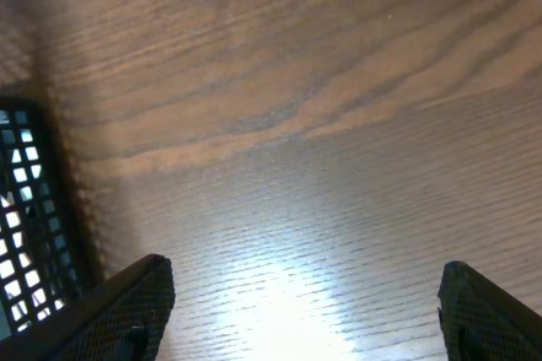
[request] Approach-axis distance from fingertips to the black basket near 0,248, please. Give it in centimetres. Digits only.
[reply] 10.3
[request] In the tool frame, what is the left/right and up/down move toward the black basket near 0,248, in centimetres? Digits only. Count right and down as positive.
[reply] (-17.0, 7.4)
